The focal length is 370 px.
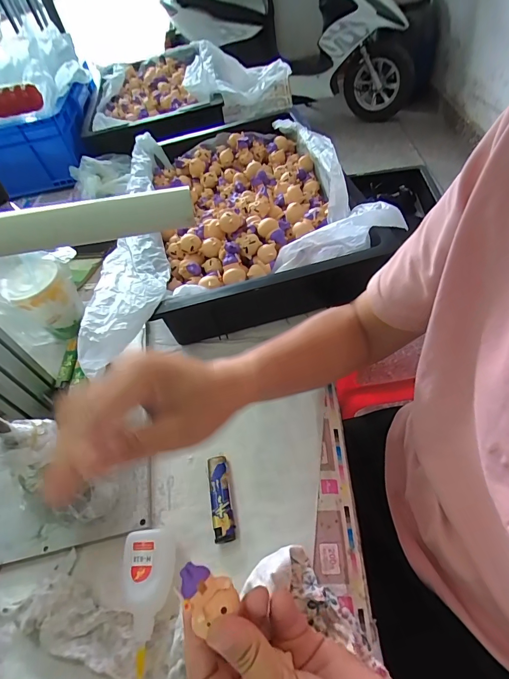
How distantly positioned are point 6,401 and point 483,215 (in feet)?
1.542

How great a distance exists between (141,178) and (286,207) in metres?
0.238

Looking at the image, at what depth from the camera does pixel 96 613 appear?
319 mm

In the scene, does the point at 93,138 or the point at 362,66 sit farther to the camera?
the point at 362,66

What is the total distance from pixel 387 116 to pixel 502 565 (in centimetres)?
237.3

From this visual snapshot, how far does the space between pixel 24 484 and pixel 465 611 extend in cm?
42.6

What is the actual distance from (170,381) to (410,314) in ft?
0.730

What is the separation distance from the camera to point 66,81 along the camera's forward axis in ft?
2.607

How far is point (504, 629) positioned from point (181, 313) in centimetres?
41.9

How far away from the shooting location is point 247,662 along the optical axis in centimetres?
20.5

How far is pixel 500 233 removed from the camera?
0.794ft

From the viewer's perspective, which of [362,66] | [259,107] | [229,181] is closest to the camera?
[229,181]

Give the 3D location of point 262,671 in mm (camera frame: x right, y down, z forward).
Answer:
(5, 181, 203)

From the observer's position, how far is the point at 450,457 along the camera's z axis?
1.113 feet

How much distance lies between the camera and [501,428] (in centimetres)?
26.2

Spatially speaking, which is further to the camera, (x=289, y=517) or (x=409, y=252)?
(x=289, y=517)

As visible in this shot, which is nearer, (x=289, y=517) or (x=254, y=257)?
(x=289, y=517)

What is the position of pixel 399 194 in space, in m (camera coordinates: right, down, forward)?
(0.364, -0.364, 0.933)

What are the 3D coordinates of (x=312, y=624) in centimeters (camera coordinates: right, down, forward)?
(4.7, 22.8, 29.8)

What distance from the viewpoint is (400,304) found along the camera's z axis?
1.078ft

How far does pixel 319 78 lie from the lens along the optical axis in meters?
2.005

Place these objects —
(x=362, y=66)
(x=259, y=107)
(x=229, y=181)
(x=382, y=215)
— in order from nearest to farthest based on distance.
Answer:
(x=382, y=215)
(x=229, y=181)
(x=259, y=107)
(x=362, y=66)

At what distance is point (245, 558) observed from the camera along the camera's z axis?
33.9cm
